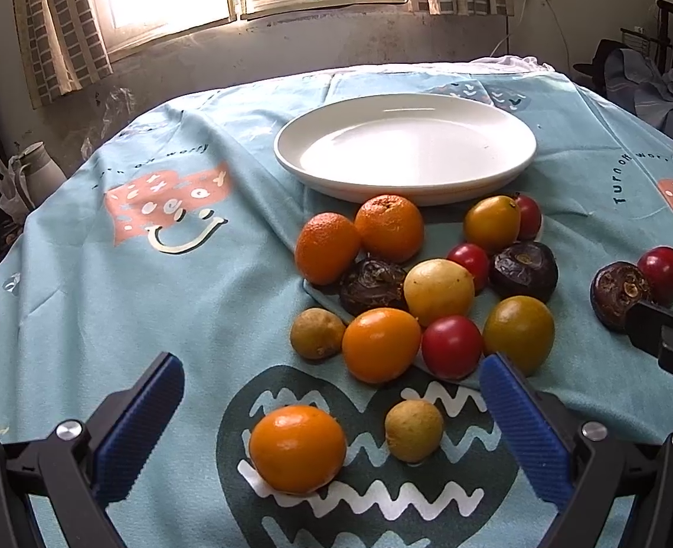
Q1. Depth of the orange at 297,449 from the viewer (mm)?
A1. 127mm.

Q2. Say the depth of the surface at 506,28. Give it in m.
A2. 0.950m.

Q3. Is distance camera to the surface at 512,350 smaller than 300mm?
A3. Yes.

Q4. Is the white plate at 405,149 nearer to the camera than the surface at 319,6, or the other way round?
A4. The white plate at 405,149.

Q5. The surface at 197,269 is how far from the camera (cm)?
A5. 25.0cm.

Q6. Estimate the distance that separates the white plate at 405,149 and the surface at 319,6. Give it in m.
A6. 0.890m.

